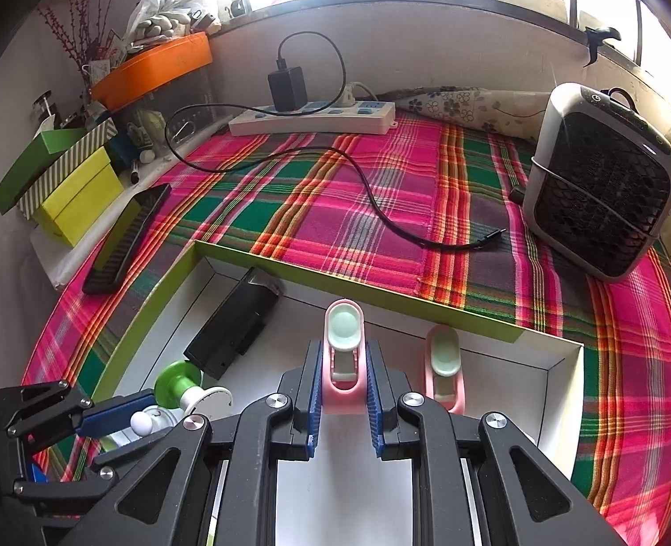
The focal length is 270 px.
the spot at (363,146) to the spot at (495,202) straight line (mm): 162
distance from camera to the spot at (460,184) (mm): 233
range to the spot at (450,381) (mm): 106
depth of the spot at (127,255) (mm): 216
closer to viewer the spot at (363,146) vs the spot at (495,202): spot at (495,202)
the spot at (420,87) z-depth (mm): 338
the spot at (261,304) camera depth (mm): 148
